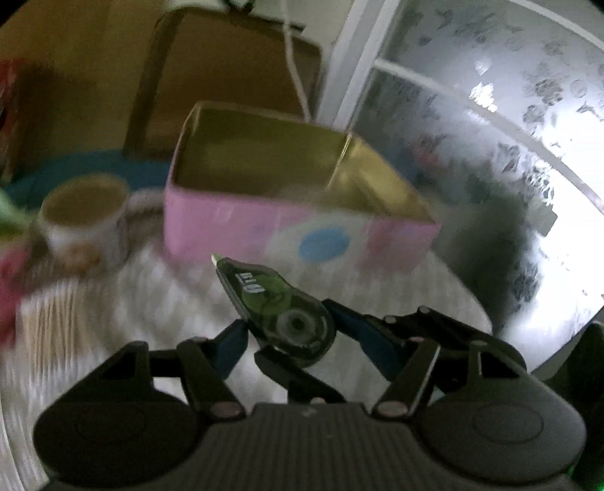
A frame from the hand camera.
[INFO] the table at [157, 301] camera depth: 18.2 cm
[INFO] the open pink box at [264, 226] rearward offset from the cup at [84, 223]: 7.0 cm
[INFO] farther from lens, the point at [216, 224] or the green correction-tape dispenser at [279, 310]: The point at [216, 224]
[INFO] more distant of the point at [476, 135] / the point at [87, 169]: The point at [476, 135]
